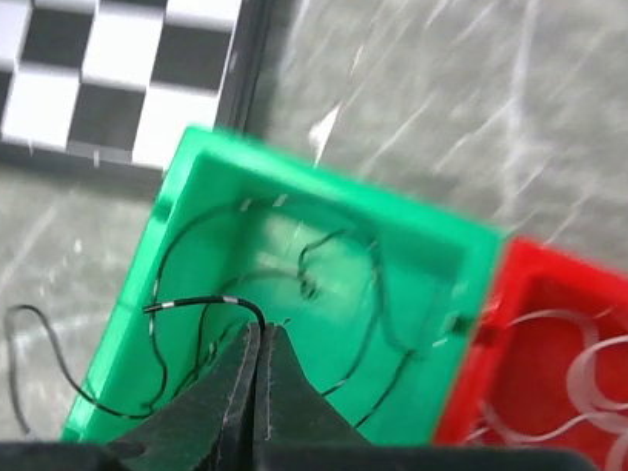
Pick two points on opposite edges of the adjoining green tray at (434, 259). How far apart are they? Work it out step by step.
Real span ~ 11.8 cm
Edges: (135, 256), (455, 373)
Span in the image = sqrt((455 - 135)**2 + (373 - 256)**2) = 341 px
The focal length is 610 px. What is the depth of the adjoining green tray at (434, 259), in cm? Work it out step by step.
Depth = focal length * real span / span in the image = 610 * 11.8 / 341 = 21.1 cm
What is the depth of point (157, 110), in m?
0.29
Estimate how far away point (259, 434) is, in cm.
8.3
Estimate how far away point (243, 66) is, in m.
0.28
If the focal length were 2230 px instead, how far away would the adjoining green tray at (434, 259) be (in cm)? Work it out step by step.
Depth = focal length * real span / span in the image = 2230 * 11.8 / 341 = 77.2 cm
